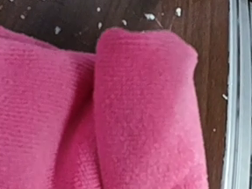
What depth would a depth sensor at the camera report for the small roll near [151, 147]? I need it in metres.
0.081
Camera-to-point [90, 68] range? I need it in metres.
0.095
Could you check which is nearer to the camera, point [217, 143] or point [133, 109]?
point [133, 109]
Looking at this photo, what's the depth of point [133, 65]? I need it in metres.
0.087
